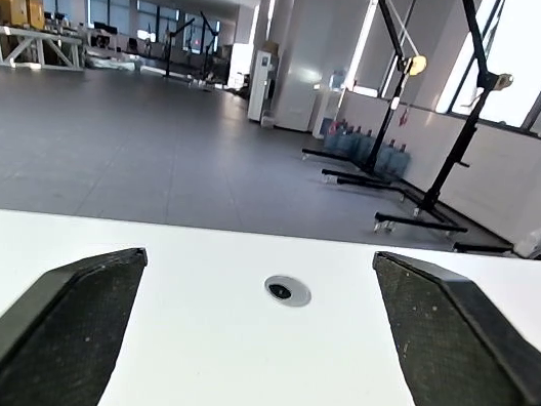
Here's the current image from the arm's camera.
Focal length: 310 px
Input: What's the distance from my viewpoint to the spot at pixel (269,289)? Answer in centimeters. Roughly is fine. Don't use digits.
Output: thirty-six centimetres
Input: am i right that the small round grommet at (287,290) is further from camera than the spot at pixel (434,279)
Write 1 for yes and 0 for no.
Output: 1
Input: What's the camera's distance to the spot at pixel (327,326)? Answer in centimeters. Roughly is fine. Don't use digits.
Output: thirty-two centimetres
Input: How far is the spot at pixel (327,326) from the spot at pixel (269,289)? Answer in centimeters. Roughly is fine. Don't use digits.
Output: eight centimetres
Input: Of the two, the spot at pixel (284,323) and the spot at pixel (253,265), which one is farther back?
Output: the spot at pixel (253,265)
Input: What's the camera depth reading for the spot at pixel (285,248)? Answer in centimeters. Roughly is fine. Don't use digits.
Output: forty-five centimetres
